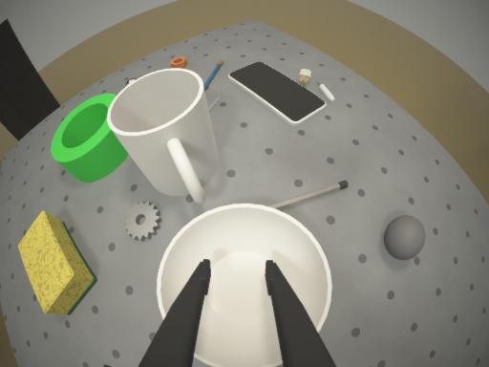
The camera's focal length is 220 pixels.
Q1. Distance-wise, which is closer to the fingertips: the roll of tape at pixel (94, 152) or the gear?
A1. gear

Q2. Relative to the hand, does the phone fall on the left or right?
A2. right

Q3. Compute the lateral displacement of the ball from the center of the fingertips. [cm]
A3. right: 14

